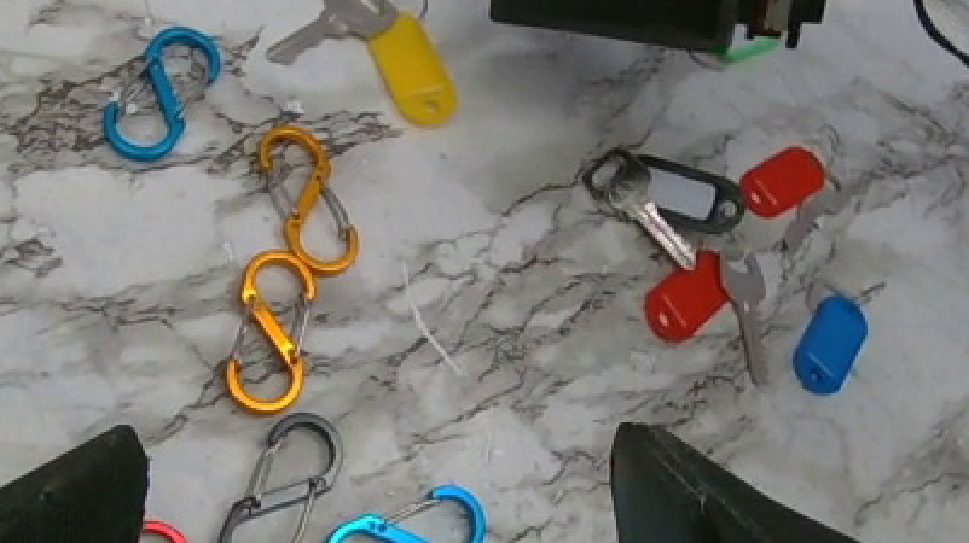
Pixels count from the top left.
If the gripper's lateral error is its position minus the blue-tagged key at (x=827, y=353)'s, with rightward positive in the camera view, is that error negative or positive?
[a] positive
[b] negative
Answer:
b
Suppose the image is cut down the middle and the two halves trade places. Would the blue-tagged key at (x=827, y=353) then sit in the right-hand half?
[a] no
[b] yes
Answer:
a
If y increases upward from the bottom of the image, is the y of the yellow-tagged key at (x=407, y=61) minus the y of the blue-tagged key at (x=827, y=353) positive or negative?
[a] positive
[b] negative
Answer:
a
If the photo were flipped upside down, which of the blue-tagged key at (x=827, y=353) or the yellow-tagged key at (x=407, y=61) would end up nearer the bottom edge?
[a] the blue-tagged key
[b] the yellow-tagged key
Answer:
b
